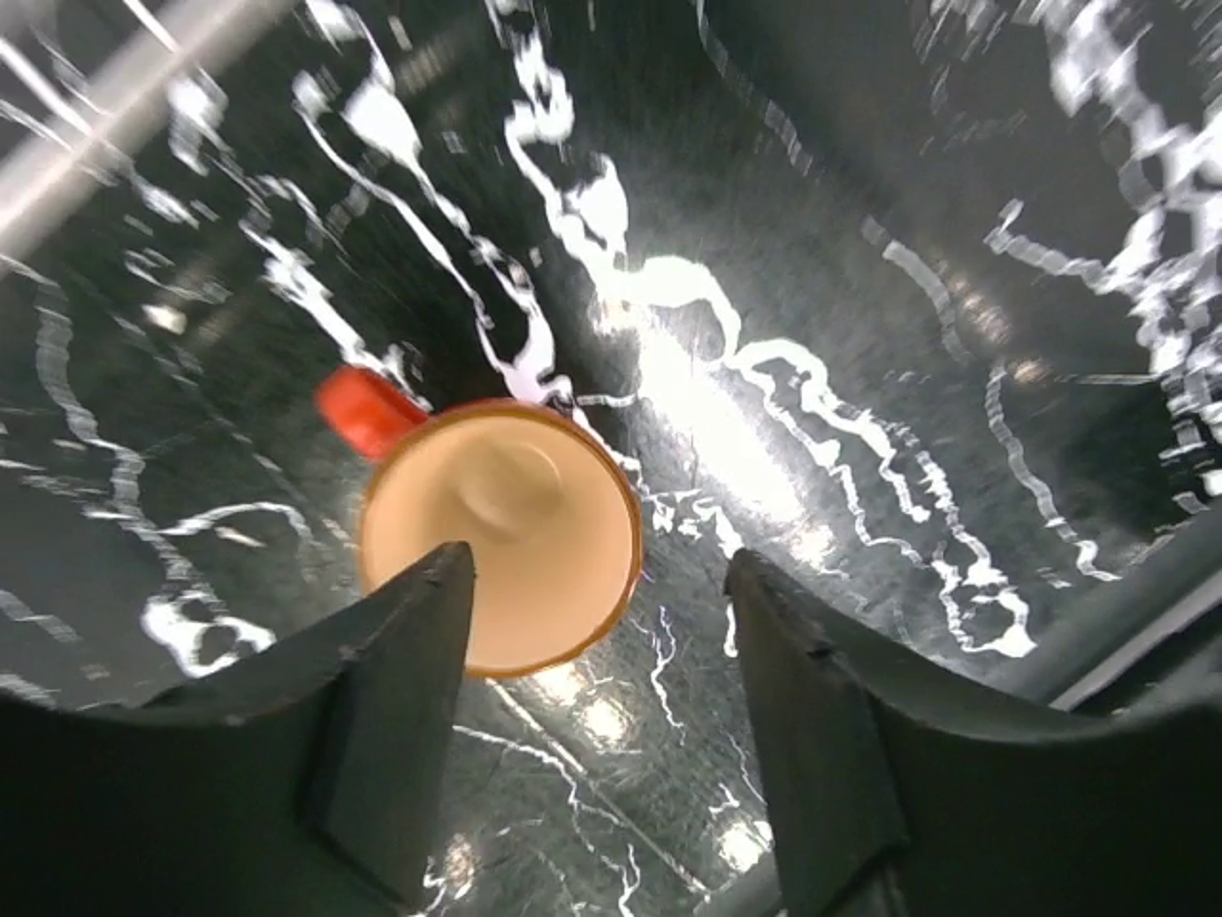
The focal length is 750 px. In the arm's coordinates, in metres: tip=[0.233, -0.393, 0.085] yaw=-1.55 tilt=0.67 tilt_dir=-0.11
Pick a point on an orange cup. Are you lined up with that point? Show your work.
Orange cup: pixel (499, 476)
Going straight down, the gripper lands at: (595, 532)
Gap right in the image: about -0.022 m
Gap up in the image: about 0.013 m
Image right, in the arm's axes = (cos(yaw), sin(yaw)) = (cos(-1.55), sin(-1.55)) = (0.021, -1.000)
Image up, in the arm's axes = (-sin(yaw), cos(yaw)) = (1.000, 0.021)
Move = gap right * image right + gap up * image up = -0.022 * (0.021, -1.000) + 0.013 * (1.000, 0.021) = (0.013, 0.022) m
Goal = tip + move = (0.233, -0.393) + (0.013, 0.022) = (0.246, -0.371) m
Length of the move = sqrt(0.013^2 + 0.022^2) = 0.026 m
Lined up (within 0.02 m)? 0.026 >= 0.02, so no
